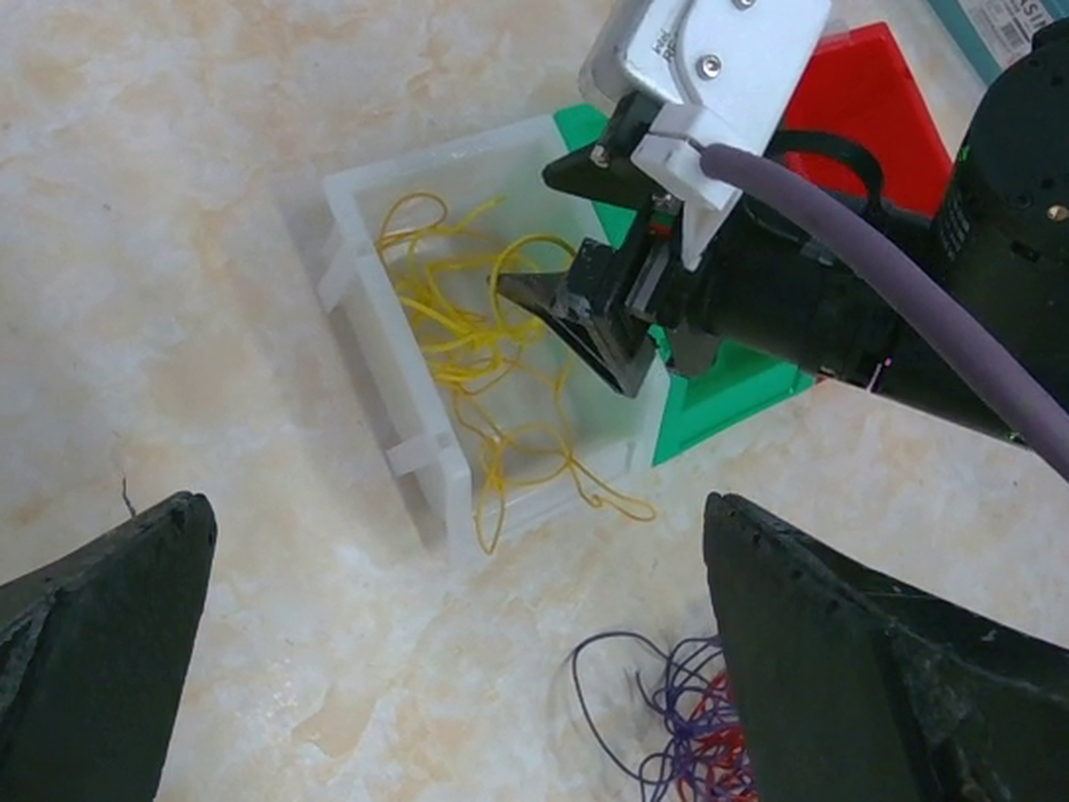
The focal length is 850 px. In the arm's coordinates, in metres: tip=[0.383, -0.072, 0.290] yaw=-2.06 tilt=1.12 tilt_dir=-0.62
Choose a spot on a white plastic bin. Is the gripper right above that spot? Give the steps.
White plastic bin: pixel (484, 166)
Where the gripper would land: (295, 570)
Gap right in the picture ≈ 0.072 m
Gap up in the picture ≈ 0.187 m
Picture right, in the arm's axes = (cos(yaw), sin(yaw)) = (cos(-2.06), sin(-2.06)) = (-0.470, -0.883)
Picture up, in the arm's axes = (-sin(yaw), cos(yaw)) = (0.883, -0.470)
Move = gap right × picture right + gap up × picture up = 0.072 × (-0.470, -0.883) + 0.187 × (0.883, -0.470) = (0.131, -0.151) m
New position = tip + move = (0.383, -0.072) + (0.131, -0.151) = (0.514, -0.223) m
Distance to move = √(0.131² + (-0.151)²) = 0.200 m
Lined up (within 0.02 m)? 0.200 ≥ 0.02, so no
